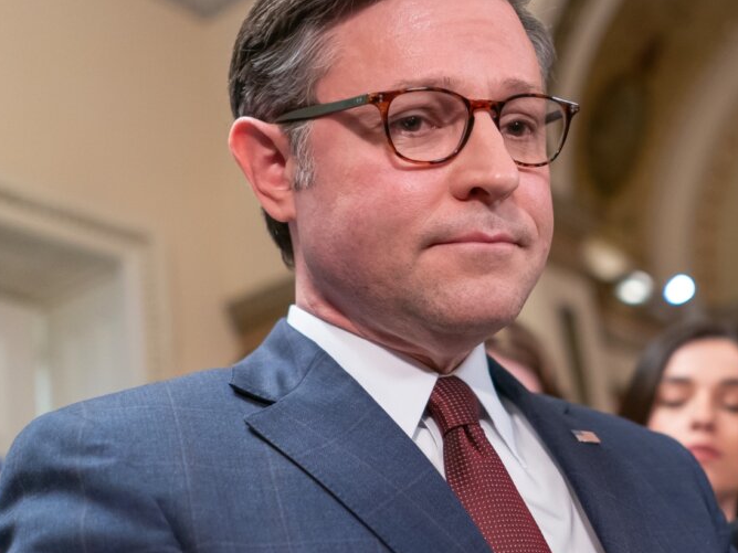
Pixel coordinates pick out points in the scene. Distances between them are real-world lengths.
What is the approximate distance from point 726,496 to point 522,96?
6.56 ft

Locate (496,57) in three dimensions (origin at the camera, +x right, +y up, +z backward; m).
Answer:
(0.14, 0.24, -1.51)

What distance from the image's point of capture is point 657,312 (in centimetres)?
832

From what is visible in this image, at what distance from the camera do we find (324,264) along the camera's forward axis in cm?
149

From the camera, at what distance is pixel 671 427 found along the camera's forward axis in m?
3.27

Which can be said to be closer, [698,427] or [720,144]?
[698,427]

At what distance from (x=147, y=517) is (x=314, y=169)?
17.7 inches

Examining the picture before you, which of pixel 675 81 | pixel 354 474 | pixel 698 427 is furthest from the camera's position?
pixel 675 81

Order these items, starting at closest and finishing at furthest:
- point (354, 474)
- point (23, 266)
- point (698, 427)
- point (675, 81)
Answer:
point (354, 474) → point (698, 427) → point (23, 266) → point (675, 81)

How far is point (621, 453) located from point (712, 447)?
167 cm

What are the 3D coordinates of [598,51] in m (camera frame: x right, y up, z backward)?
(1.28, 1.26, -7.58)

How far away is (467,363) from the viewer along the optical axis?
153cm

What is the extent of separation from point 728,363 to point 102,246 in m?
3.54

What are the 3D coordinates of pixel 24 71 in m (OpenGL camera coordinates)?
(-1.46, 0.87, -5.92)

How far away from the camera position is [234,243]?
6932 mm

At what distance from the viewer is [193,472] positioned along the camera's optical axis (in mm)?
1305

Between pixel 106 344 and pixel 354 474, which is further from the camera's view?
pixel 106 344

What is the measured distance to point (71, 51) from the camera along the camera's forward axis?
6193 millimetres

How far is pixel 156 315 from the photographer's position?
6441 mm

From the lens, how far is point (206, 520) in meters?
1.27

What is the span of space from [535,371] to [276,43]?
80.8 inches

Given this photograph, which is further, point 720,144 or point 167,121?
point 720,144

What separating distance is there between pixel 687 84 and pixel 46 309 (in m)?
4.50
